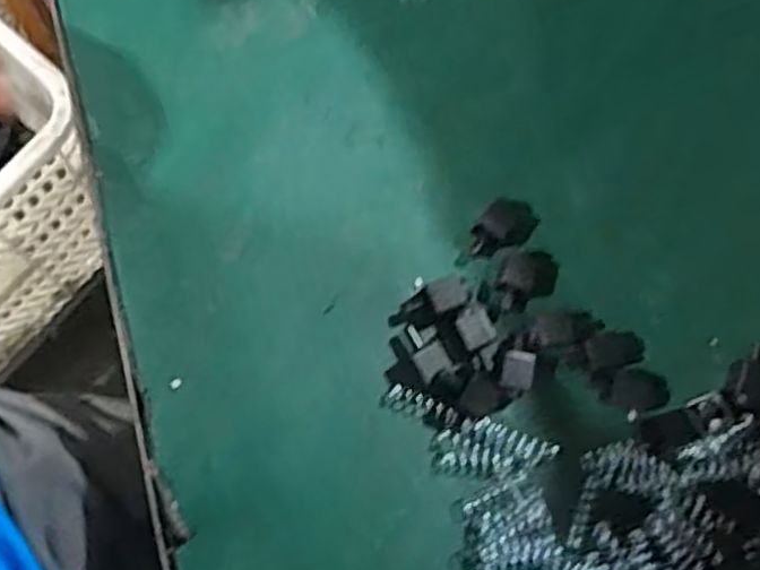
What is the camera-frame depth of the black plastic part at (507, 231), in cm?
45.7
